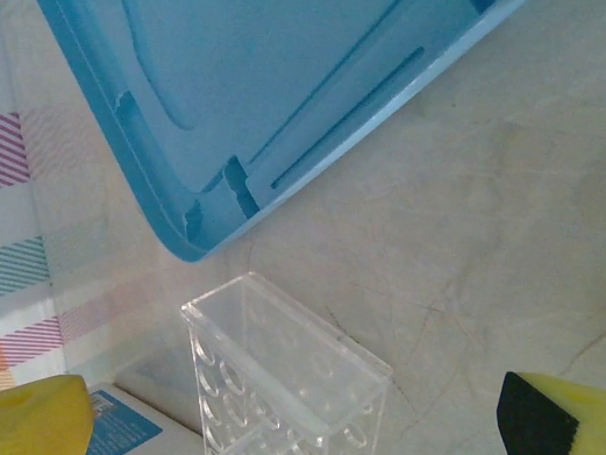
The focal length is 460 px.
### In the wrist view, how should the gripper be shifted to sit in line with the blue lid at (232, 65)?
2.1 cm left, 5.3 cm up

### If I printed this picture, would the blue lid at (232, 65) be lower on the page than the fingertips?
no

